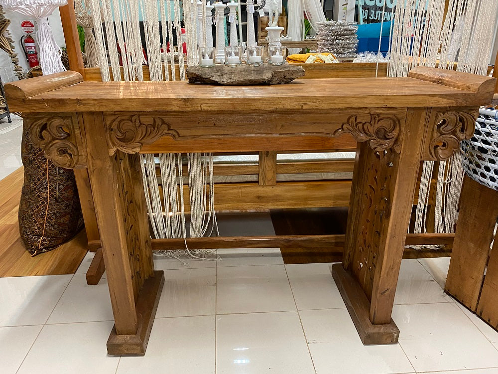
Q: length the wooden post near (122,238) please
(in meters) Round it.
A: 0.8 metres
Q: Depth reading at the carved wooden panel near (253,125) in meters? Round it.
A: 1.4 metres
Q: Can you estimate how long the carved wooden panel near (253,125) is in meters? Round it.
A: 0.8 metres
